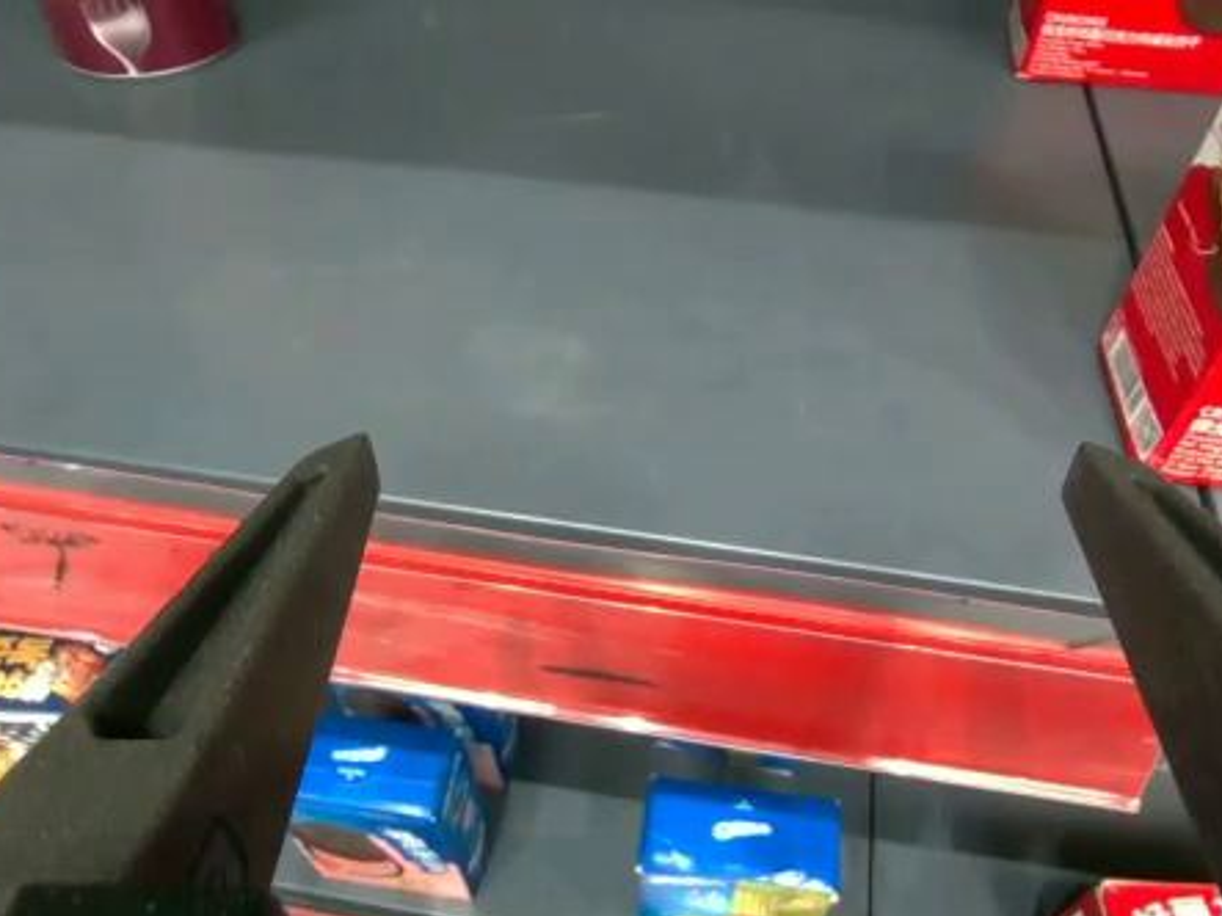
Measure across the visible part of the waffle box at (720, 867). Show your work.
True size ≈ 9.1 cm
Endpoints: (641, 857), (838, 882)
Size in pixels = √((838 - 641)² + (882 - 857)²) = 199 px
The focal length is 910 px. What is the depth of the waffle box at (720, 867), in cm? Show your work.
Distance = focal length · true size / size in pixels = 910 · 9.1 / 199 = 41.6 cm
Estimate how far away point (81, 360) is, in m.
0.230
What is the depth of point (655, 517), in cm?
20.0
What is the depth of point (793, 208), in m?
0.273
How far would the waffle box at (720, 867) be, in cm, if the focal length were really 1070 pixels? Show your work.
Distance = focal length · true size / size in pixels = 1070 · 9.1 / 199 = 48.9 cm
